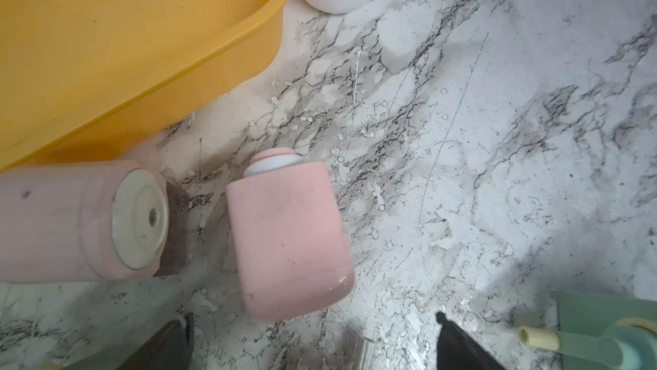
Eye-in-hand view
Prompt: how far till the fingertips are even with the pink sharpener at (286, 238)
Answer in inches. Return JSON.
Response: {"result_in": 1.4}

